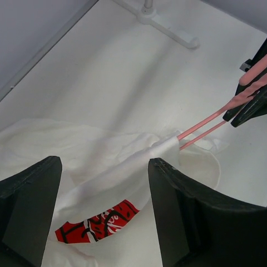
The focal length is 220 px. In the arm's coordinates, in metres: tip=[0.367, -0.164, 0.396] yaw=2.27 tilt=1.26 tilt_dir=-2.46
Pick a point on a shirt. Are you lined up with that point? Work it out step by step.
Shirt: pixel (103, 151)
Where the gripper would land if lowered vertically: (104, 205)
Error right in the image ≈ -0.003 m
Error up in the image ≈ 0.129 m
Image right, in the arm's axes = (cos(yaw), sin(yaw)) = (cos(2.27), sin(2.27)) = (-0.644, 0.765)
Image up, in the arm's axes = (-sin(yaw), cos(yaw)) = (-0.765, -0.644)
Move = error right * image right + error up * image up = -0.003 * (-0.644, 0.765) + 0.129 * (-0.765, -0.644) = (-0.097, -0.085) m
New position = tip + move = (0.367, -0.164) + (-0.097, -0.085) = (0.270, -0.249) m
Distance to move = sqrt((-0.097)^2 + (-0.085)^2) = 0.129 m
Lined up (within 0.02 m)? 0.129 >= 0.02, so no
